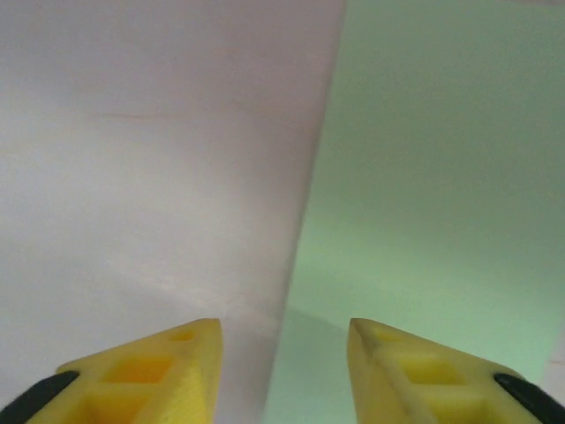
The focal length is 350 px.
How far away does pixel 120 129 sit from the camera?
12.9 cm

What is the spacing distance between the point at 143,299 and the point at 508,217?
0.474 feet

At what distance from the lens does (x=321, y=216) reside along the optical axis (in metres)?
0.13

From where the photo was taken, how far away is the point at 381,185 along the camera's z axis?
12.7 centimetres

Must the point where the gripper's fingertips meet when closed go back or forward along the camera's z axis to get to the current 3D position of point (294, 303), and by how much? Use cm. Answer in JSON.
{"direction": "forward", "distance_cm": 4.3}

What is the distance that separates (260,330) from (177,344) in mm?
70

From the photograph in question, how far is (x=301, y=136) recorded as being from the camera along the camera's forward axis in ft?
0.41

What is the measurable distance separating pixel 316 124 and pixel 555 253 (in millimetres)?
101

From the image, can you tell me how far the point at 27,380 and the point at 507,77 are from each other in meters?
0.23

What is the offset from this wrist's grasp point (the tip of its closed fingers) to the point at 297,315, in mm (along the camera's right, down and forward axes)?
(5, 8, 44)

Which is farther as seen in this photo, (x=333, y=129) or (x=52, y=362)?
(x=52, y=362)

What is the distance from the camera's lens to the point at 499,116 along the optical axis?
0.395 feet

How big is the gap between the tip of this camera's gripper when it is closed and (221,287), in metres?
0.05

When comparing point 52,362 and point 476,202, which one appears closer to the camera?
point 476,202

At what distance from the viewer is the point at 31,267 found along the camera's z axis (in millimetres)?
141

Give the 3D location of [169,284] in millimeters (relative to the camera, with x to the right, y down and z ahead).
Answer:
(-45, 29, 139)

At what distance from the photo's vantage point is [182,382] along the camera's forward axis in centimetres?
6.2

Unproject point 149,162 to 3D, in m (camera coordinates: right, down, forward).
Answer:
(-0.049, -0.019, 0.131)

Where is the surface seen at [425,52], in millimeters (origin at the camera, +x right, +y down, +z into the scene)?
(50, -55, 118)

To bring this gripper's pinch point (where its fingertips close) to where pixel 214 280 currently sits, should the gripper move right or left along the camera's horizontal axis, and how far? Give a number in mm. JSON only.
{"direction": "left", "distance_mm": 27}

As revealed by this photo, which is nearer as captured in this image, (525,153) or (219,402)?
(525,153)

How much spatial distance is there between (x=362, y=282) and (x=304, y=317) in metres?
0.03

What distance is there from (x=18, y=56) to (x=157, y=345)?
0.12m

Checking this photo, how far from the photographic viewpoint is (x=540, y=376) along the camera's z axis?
137 millimetres

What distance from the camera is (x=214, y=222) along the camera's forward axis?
133mm
